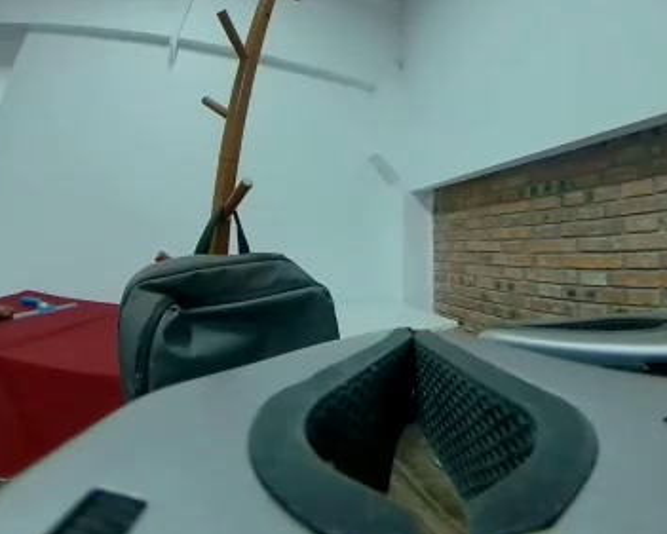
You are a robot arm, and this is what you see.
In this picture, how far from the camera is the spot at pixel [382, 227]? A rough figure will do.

1.7 metres.

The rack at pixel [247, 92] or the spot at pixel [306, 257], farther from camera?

The spot at pixel [306, 257].

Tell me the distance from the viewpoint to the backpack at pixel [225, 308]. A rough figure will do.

0.4 metres.

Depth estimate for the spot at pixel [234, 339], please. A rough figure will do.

0.4 metres.

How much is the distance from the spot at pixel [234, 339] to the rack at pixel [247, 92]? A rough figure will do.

0.4 metres.

